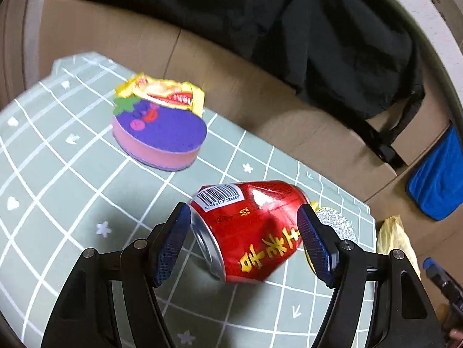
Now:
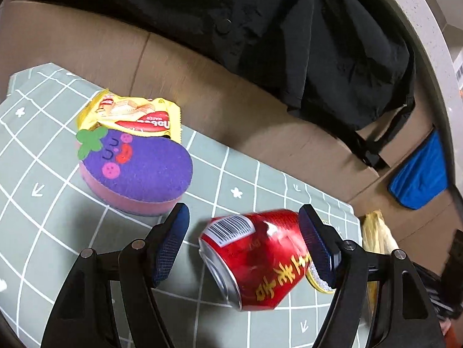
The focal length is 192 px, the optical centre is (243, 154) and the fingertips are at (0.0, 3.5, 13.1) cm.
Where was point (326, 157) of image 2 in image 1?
[339, 148]
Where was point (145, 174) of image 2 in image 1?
[165, 131]
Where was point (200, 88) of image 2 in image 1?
[222, 77]
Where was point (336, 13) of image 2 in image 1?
[333, 6]
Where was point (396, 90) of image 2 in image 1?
[403, 78]
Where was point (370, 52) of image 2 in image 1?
[370, 40]
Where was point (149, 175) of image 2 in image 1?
[168, 133]
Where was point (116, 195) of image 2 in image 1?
[138, 142]
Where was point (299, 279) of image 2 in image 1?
[290, 254]
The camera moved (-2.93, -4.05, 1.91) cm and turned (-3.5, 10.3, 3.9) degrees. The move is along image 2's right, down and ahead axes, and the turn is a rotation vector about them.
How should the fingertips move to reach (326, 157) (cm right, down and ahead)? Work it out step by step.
In image 1: (339, 148)
Lens distortion: too large to triangulate
Depth by eye: about 27.5 cm
Right of the camera: about 12.7 cm
Down from the camera: about 0.4 cm
Offset = (right, down, depth) - fingertips = (12.7, 0.4, 27.5) - (0.0, 3.5, 13.1) = (12.7, -3.1, 14.4) cm
If I closed now, would that point be between the fingertips? no
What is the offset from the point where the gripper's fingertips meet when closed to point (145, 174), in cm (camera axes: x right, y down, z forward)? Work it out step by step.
In image 1: (165, 131)
Lens distortion: large, but it has little effect on this depth
Corrected for the turn = (165, 131) rotated by (3.5, -10.3, -3.9) degrees = (118, 123)
Disparity in y = 123 - 174 = -51 px
Pixels from centre = 123 - 154 = -31 px
Depth = (focal length * move down - pixels from centre * move ahead) / disparity = (192 * (-4.05) - (-31) * 1.91) / (-51) = (-777.6 - (-59.21)) / (-51) = -718.39 / (-51) = 14.1 cm
Right of the camera: about -7.9 cm
Down from the camera: about 1.6 cm
Offset = (right, down, depth) - fingertips = (-7.9, 1.6, 14.1) - (0.0, 3.5, 13.1) = (-7.9, -1.9, 1.0) cm
If I closed now, would that point be between the fingertips? no
